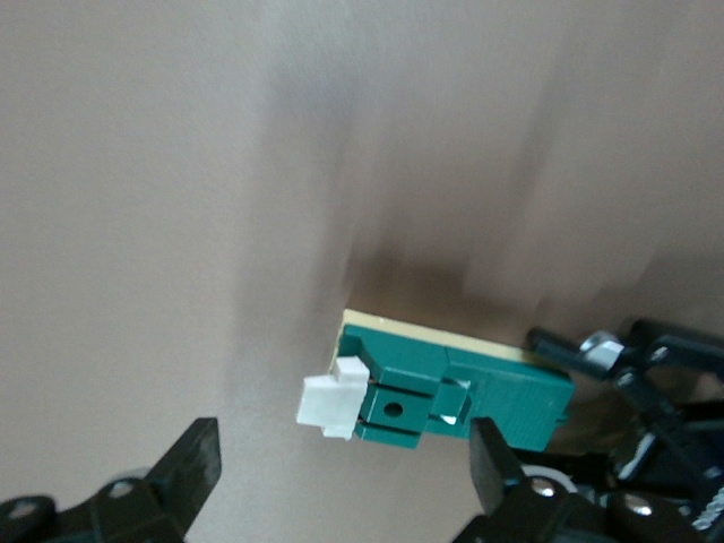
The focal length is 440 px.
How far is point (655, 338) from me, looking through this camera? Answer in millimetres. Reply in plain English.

The depth of point (655, 338) is 203 millimetres.

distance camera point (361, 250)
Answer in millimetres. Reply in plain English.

Relative to the camera, point (361, 250) sits at a depth of 221 millimetres.

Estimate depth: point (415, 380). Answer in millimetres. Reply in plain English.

Point (415, 380) lies at roughly 195 millimetres from the camera.

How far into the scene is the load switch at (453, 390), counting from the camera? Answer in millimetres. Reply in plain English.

In camera coordinates, the load switch at (453, 390) has a depth of 213 millimetres.

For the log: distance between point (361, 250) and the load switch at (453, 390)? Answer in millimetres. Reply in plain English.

The Euclidean distance from point (361, 250) to the load switch at (453, 390) measures 82 millimetres.

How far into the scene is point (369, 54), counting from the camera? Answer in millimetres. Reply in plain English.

Point (369, 54) sits 191 millimetres from the camera.

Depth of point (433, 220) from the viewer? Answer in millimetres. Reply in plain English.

From the look of it, point (433, 220) is 216 millimetres from the camera.

